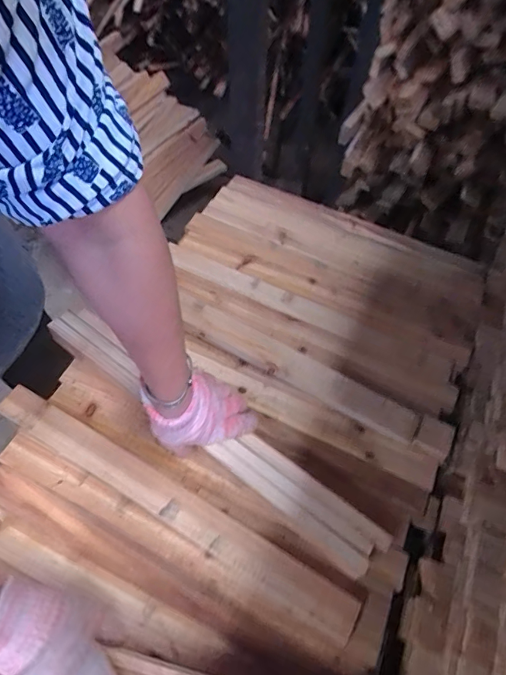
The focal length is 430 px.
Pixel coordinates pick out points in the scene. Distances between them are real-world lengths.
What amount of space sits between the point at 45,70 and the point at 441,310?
66.5 centimetres

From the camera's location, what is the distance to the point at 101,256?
1.050 feet

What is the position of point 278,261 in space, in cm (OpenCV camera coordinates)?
(4.5, -13.3, 75.5)

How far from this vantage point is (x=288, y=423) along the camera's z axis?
603 millimetres

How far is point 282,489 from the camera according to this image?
515 mm

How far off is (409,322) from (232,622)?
1.617 ft

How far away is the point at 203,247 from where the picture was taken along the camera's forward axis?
2.500 ft

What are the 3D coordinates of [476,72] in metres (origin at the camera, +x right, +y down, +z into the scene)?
(0.454, -0.538, 0.873)

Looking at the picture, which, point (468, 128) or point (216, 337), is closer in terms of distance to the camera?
point (216, 337)

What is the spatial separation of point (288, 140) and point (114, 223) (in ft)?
4.133

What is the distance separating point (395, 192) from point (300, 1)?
0.951 m

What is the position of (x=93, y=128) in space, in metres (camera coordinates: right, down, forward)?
(-0.091, -0.119, 0.245)

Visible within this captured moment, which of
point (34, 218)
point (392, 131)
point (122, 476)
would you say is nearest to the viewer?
point (34, 218)

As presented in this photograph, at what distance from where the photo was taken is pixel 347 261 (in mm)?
768

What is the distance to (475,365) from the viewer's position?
69.9 cm

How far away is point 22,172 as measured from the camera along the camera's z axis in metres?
0.231

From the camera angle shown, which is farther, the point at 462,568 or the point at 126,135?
the point at 462,568

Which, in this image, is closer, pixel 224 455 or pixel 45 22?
pixel 45 22

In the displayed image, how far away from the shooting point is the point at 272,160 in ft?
5.139

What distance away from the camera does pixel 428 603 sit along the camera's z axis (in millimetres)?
482

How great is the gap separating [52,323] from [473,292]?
26.45 inches

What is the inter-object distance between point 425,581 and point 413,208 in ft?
3.147

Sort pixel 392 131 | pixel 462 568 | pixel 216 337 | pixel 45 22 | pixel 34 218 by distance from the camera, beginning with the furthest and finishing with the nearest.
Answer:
pixel 392 131
pixel 216 337
pixel 462 568
pixel 34 218
pixel 45 22
